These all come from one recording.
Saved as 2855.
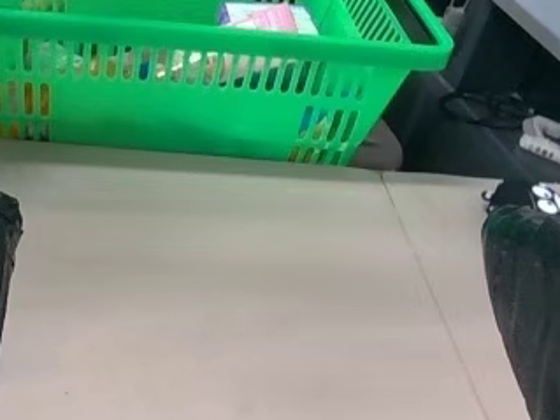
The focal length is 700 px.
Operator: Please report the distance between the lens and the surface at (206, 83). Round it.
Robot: 54cm.
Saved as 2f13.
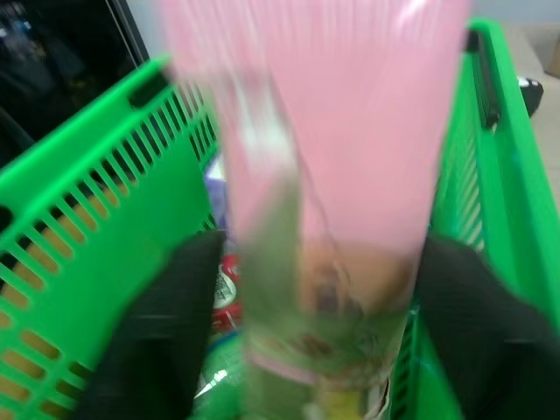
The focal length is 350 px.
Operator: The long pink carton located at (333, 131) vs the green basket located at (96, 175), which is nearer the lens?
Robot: The long pink carton.
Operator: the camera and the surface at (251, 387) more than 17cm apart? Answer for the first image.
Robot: Yes.
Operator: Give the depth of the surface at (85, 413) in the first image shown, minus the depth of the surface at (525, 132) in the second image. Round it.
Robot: 21cm.
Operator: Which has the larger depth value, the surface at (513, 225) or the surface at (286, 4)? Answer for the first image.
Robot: The surface at (286, 4).
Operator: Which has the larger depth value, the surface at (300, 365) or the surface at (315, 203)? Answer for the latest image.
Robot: The surface at (300, 365).
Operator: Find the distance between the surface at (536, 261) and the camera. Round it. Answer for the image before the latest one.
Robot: 9cm.
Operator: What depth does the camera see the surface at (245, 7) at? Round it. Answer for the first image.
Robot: 73cm.
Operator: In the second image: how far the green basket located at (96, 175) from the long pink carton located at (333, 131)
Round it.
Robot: 25cm.
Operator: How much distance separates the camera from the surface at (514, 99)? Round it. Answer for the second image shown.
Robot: 19cm.
